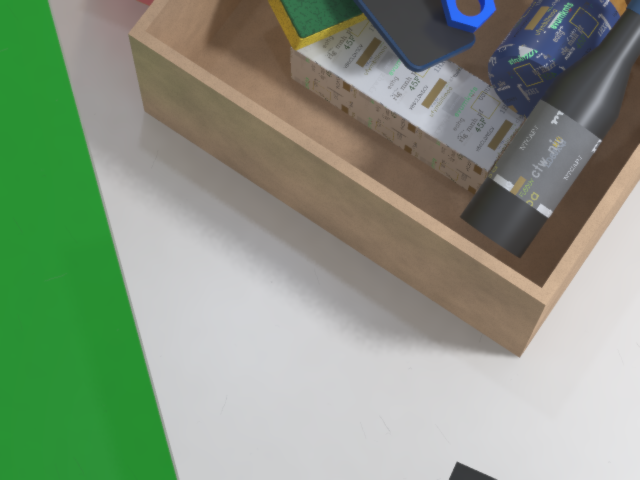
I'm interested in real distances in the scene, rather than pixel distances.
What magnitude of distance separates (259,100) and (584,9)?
12.02 inches

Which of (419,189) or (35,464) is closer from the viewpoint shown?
(419,189)

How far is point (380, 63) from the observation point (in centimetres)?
158.2

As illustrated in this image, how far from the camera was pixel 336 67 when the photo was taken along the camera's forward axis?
5.183ft

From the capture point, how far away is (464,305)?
154.9 centimetres

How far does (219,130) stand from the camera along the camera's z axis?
1.553 metres

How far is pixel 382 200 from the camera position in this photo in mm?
1445

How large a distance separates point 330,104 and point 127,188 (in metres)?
0.197

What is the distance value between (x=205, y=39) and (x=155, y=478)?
87.1 cm

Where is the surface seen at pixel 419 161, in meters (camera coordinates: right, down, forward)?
(0.088, -0.070, 1.630)

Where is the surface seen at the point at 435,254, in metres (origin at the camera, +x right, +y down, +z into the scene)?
(0.093, 0.012, 1.479)

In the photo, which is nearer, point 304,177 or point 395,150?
point 304,177

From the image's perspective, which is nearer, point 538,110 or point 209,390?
point 538,110

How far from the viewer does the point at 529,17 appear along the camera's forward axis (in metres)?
1.536

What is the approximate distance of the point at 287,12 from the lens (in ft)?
5.090

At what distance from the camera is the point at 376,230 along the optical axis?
4.992 ft

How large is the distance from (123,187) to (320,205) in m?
0.186
